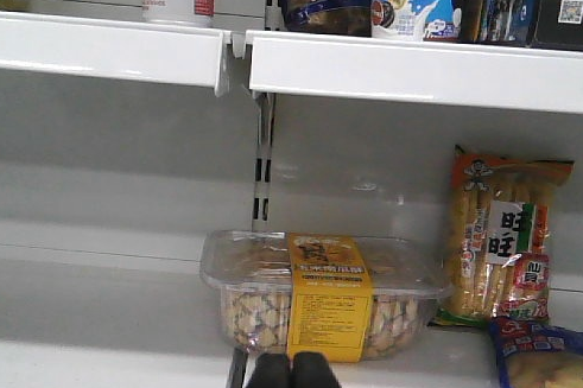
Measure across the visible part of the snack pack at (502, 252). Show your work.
Real size ≈ 17.7 cm
Endpoints: (496, 316), (513, 159)
Size in pixels = √((513 − 496)² + (316 − 159)²) = 158 px
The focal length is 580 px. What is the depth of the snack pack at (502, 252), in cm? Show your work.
Depth = focal length × real size ÷ size in pixels = 580 × 17.7 ÷ 158 = 65.0 cm
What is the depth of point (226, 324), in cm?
56.2
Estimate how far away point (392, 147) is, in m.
0.69
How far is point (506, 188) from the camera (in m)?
0.65
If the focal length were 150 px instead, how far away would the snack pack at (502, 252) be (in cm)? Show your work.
Depth = focal length × real size ÷ size in pixels = 150 × 17.7 ÷ 158 = 16.8 cm
